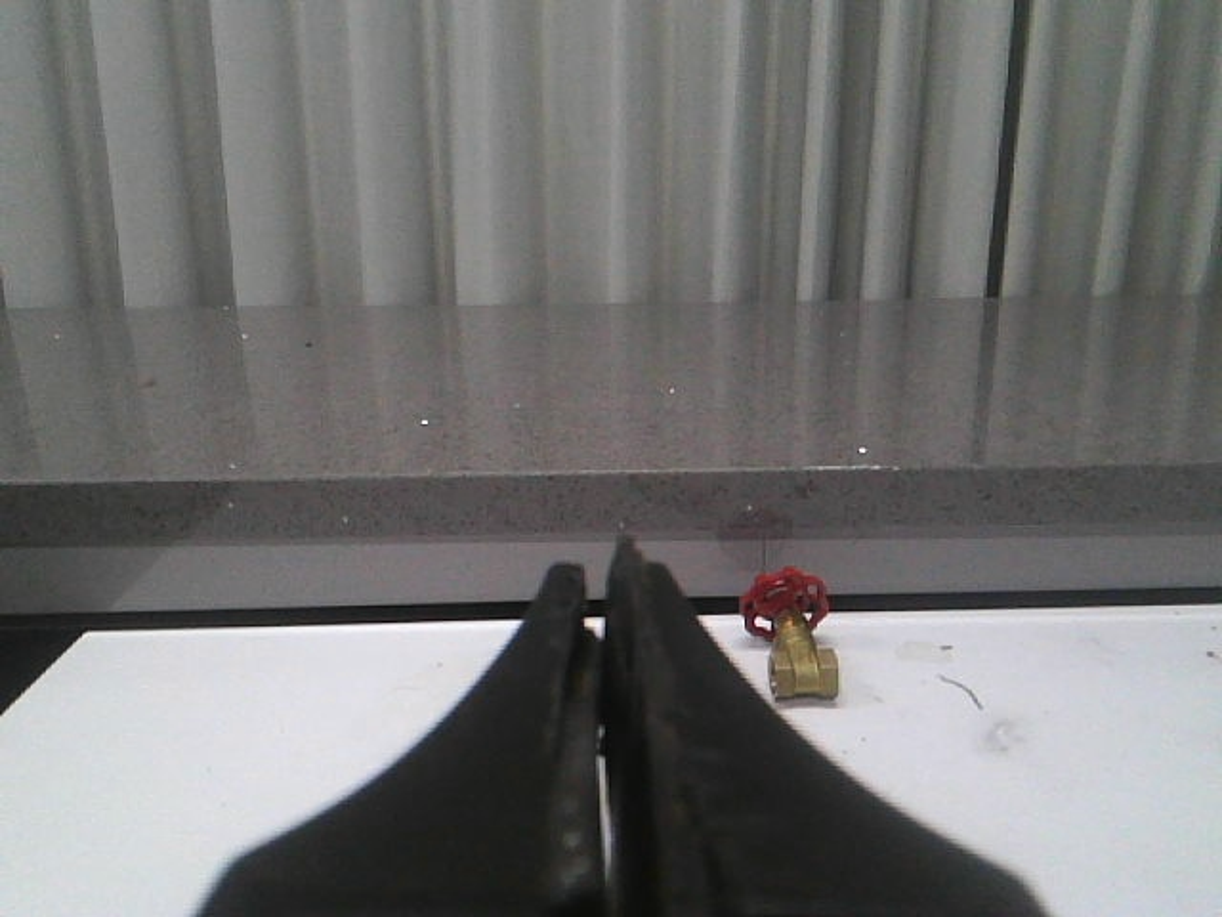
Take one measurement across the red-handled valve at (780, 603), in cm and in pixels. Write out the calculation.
Physical size ≈ 5.0 cm
Endpoints: (741, 614), (826, 591)
Size in the image = sqrt((826 - 741)^2 + (614 - 591)^2) = 88 px
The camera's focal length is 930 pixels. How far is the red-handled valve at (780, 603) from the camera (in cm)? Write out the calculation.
Depth = focal length * physical size / size in the image = 930 * 5.0 / 88 = 52.8 cm
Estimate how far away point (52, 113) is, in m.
1.078
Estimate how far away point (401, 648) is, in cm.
55.1
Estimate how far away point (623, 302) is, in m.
1.164
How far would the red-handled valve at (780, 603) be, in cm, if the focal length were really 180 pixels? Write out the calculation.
Depth = focal length * physical size / size in the image = 180 * 5.0 / 88 = 10.2 cm
